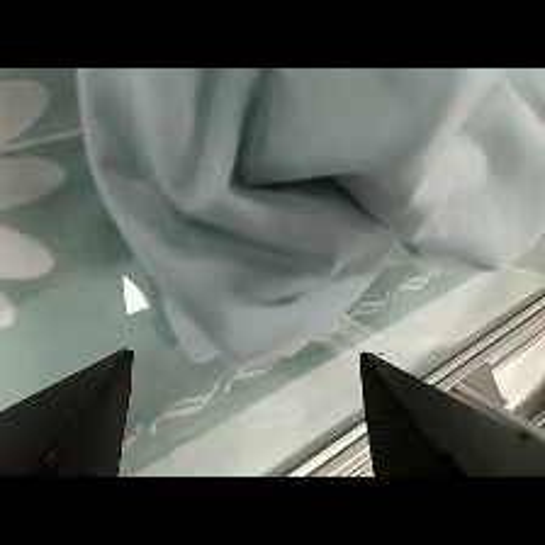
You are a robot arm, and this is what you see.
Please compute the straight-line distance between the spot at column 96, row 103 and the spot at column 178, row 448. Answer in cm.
15 cm

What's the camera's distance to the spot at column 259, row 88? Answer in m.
0.19 m

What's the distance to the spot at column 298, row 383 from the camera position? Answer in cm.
28 cm

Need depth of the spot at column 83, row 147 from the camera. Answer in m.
0.17 m

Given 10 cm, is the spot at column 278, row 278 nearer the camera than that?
no

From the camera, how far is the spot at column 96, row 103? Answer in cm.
16 cm

